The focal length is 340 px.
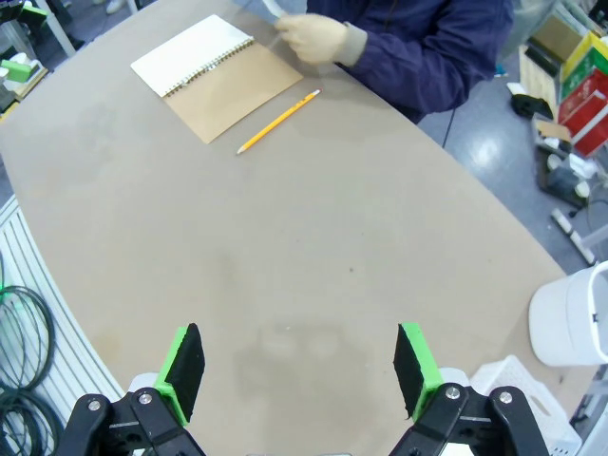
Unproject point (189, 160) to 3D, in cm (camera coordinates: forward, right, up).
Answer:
(50.0, -17.5, 11.6)

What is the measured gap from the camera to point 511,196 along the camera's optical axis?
151.4 cm

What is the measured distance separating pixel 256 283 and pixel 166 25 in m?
0.595

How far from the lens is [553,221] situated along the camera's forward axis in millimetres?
1481

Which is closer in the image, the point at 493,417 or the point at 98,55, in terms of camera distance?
the point at 493,417

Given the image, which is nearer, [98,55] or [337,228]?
[337,228]

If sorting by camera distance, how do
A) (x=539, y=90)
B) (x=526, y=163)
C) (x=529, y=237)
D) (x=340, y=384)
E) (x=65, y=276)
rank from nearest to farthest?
1. (x=340, y=384)
2. (x=65, y=276)
3. (x=529, y=237)
4. (x=526, y=163)
5. (x=539, y=90)

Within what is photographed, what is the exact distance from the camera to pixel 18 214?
613mm

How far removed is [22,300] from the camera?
54.6 centimetres

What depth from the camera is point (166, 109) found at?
1.743 ft

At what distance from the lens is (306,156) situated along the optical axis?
50.6cm

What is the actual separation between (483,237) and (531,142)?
5.386ft

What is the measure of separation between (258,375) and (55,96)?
67.8 centimetres

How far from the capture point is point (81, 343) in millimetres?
536

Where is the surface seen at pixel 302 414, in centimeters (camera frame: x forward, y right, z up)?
(39.2, -0.2, -22.3)

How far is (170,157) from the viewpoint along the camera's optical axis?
0.501 m

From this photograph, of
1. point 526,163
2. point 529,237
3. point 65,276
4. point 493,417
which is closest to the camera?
point 493,417

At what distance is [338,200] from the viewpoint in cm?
48.4

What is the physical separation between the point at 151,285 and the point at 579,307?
560 millimetres

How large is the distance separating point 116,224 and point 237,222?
189 mm

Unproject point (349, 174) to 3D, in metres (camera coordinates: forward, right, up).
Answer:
(0.498, 0.066, 0.091)

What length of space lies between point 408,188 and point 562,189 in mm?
1626

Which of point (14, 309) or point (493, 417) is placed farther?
point (14, 309)
